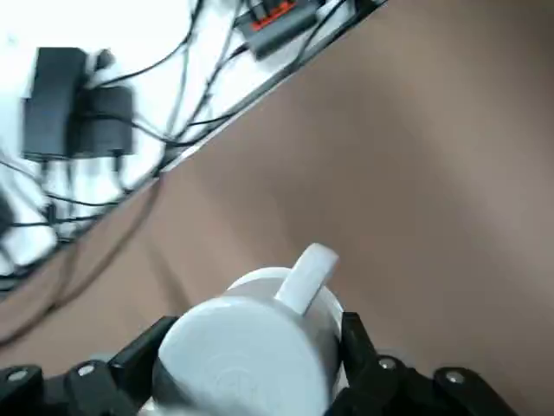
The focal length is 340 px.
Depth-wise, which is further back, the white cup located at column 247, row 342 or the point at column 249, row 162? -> The point at column 249, row 162.
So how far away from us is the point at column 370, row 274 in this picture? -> 39.1 cm.
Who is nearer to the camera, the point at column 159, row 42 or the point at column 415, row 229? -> The point at column 415, row 229.
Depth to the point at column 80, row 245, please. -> 44.5 cm.
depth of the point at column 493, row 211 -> 37.8 cm.
